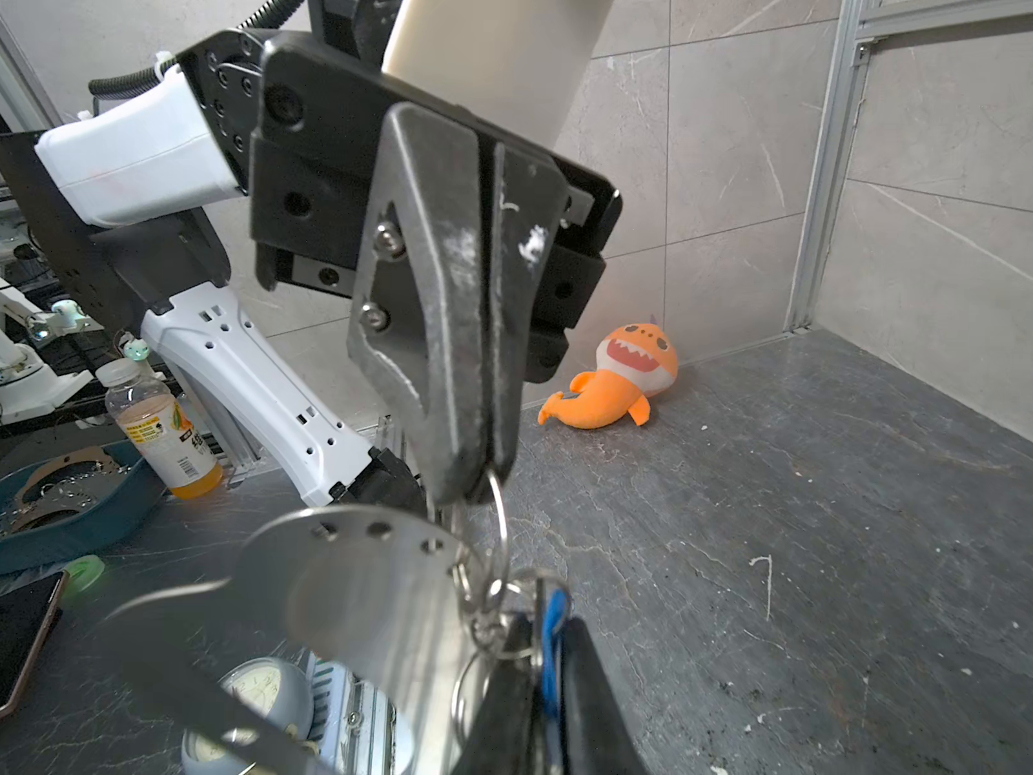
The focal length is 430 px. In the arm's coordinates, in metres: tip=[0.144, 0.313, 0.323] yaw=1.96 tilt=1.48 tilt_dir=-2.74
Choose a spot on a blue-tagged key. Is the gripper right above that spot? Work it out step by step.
Blue-tagged key: at (554, 614)
Going straight down, the gripper lands at: (543, 636)
Gap right in the image: about 0.004 m
Gap up in the image: about -0.004 m
Image right, in the arm's axes = (cos(yaw), sin(yaw)) = (cos(1.96), sin(1.96)) = (-0.379, 0.925)
Image up, in the arm's axes = (-sin(yaw), cos(yaw)) = (-0.925, -0.379)
Move = gap right * image right + gap up * image up = 0.004 * (-0.379, 0.925) + (-0.004) * (-0.925, -0.379) = (0.002, 0.005) m
New position = tip + move = (0.144, 0.313) + (0.002, 0.005) = (0.146, 0.318) m
Length of the move = sqrt(0.002^2 + 0.005^2) = 0.005 m
Lined up (within 0.02 m)? 0.005 < 0.02, so yes
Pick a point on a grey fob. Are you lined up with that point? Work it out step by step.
Grey fob: at (554, 698)
Going straight down, the gripper lands at: (543, 636)
Gap right in the image: about 0.003 m
Gap up in the image: about -0.016 m
Image right, in the arm's axes = (cos(yaw), sin(yaw)) = (cos(1.96), sin(1.96)) = (-0.379, 0.925)
Image up, in the arm's axes = (-sin(yaw), cos(yaw)) = (-0.925, -0.379)
Move = gap right * image right + gap up * image up = 0.003 * (-0.379, 0.925) + (-0.016) * (-0.925, -0.379) = (0.014, 0.009) m
New position = tip + move = (0.144, 0.313) + (0.014, 0.009) = (0.158, 0.322) m
Length of the move = sqrt(0.014^2 + 0.009^2) = 0.017 m
Lined up (within 0.02 m)? 0.017 < 0.02, so yes
